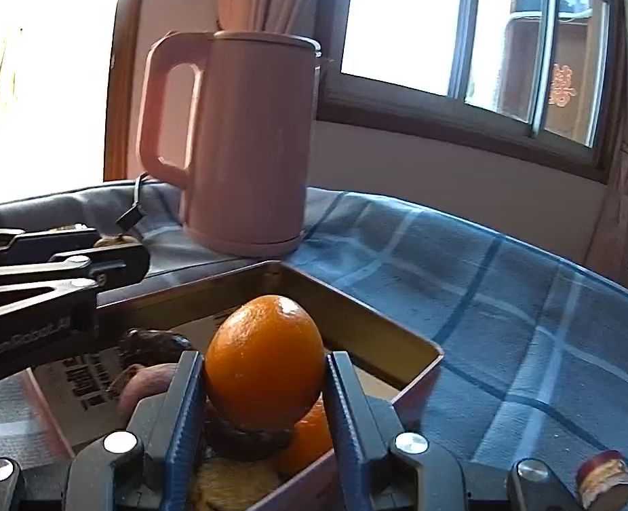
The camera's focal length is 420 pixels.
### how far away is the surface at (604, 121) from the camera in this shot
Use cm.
175.9 cm

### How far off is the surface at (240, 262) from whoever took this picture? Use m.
0.395 m

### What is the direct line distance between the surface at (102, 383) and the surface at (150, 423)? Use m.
0.156 m

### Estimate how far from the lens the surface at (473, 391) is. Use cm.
27.4 cm

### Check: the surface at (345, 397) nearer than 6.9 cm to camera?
no

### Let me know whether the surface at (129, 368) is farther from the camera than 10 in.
no

